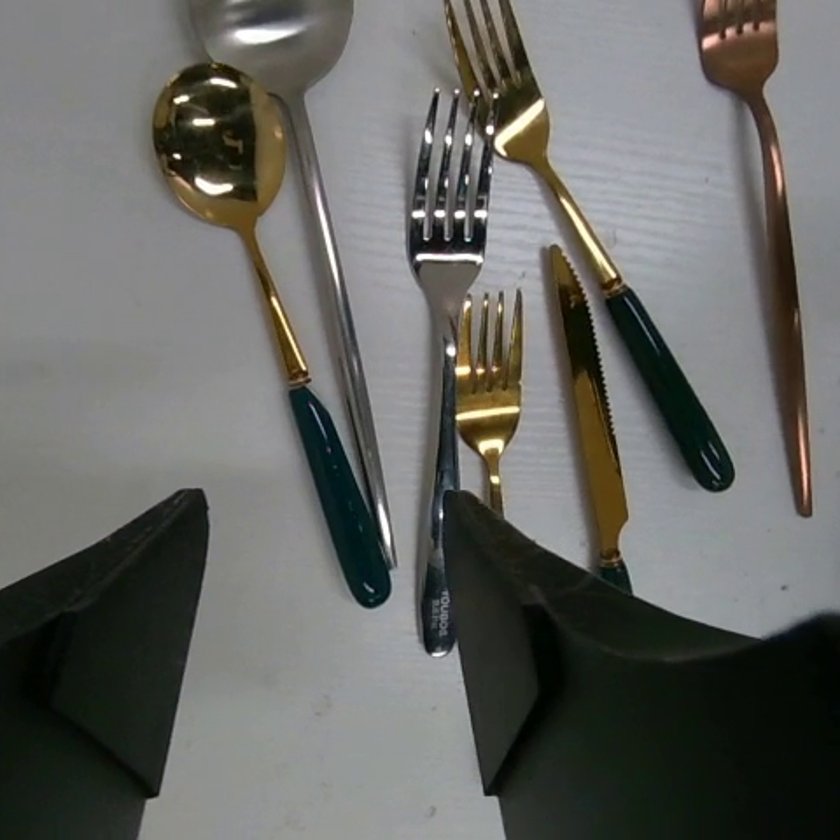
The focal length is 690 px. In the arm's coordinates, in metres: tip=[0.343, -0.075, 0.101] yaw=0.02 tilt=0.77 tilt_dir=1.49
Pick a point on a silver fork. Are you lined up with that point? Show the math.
Silver fork: at (448, 219)
Spot straight below the gripper: (305, 448)
Gap right in the picture ≈ 0.049 m
Gap up in the picture ≈ 0.076 m
Picture right, in the arm's axes = (cos(yaw), sin(yaw)) = (cos(0.02), sin(0.02)) = (1.000, 0.020)
Picture up, in the arm's axes = (-sin(yaw), cos(yaw)) = (-0.020, 1.000)
Move = gap right · picture right + gap up · picture up = 0.049 · (1.000, 0.020) + 0.076 · (-0.020, 1.000) = (0.047, 0.077) m
Goal = tip + move = (0.343, -0.075) + (0.047, 0.077) = (0.390, 0.002) m
Distance to move = √(0.047² + 0.077²) = 0.090 m
Lined up (within 0.02 m)? 0.090 ≥ 0.02, so no
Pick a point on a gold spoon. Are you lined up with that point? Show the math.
Gold spoon: at (219, 126)
Spot straight below the gripper: (305, 448)
Gap right in the picture ≈ -0.025 m
Gap up in the picture ≈ 0.098 m
Picture right, in the arm's axes = (cos(yaw), sin(yaw)) = (cos(0.02), sin(0.02)) = (1.000, 0.020)
Picture up, in the arm's axes = (-sin(yaw), cos(yaw)) = (-0.020, 1.000)
Move = gap right · picture right + gap up · picture up = -0.025 · (1.000, 0.020) + 0.098 · (-0.020, 1.000) = (-0.027, 0.098) m
Goal = tip + move = (0.343, -0.075) + (-0.027, 0.098) = (0.316, 0.023) m
Distance to move = √((-0.027)² + 0.098²) = 0.102 m
Lined up (within 0.02 m)? 0.102 ≥ 0.02, so no
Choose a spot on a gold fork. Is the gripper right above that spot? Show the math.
Gold fork: at (487, 415)
Spot straight below the gripper: (305, 448)
Gap right in the picture ≈ 0.063 m
Gap up in the picture ≈ 0.010 m
Picture right, in the arm's axes = (cos(yaw), sin(yaw)) = (cos(0.02), sin(0.02)) = (1.000, 0.020)
Picture up, in the arm's axes = (-sin(yaw), cos(yaw)) = (-0.020, 1.000)
Move = gap right · picture right + gap up · picture up = 0.063 · (1.000, 0.020) + 0.010 · (-0.020, 1.000) = (0.063, 0.011) m
Goal = tip + move = (0.343, -0.075) + (0.063, 0.011) = (0.406, -0.064) m
Distance to move = √(0.063² + 0.011²) = 0.064 m
Lined up (within 0.02 m)? 0.064 ≥ 0.02, so no
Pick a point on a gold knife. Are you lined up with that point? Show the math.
Gold knife: at (588, 384)
Spot straight below the gripper: (305, 448)
Gap right in the picture ≈ 0.099 m
Gap up in the picture ≈ 0.020 m
Picture right, in the arm's axes = (cos(yaw), sin(yaw)) = (cos(0.02), sin(0.02)) = (1.000, 0.020)
Picture up, in the arm's axes = (-sin(yaw), cos(yaw)) = (-0.020, 1.000)
Move = gap right · picture right + gap up · picture up = 0.099 · (1.000, 0.020) + 0.020 · (-0.020, 1.000) = (0.099, 0.022) m
Goal = tip + move = (0.343, -0.075) + (0.099, 0.022) = (0.442, -0.053) m
Distance to move = √(0.099² + 0.022²) = 0.101 m
Lined up (within 0.02 m)? 0.101 ≥ 0.02, so no
